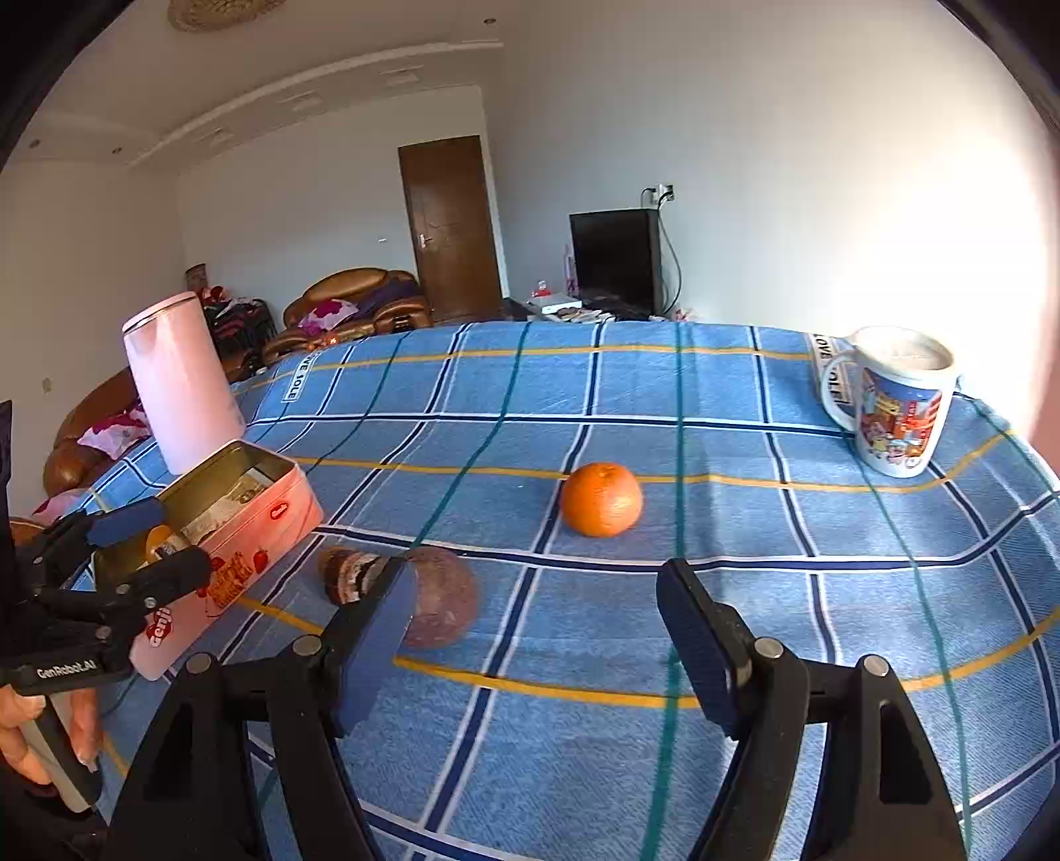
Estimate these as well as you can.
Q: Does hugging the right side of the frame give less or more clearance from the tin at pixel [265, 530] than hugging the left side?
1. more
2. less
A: 1.
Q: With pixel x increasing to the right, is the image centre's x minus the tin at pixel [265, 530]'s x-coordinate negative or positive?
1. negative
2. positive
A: 2.
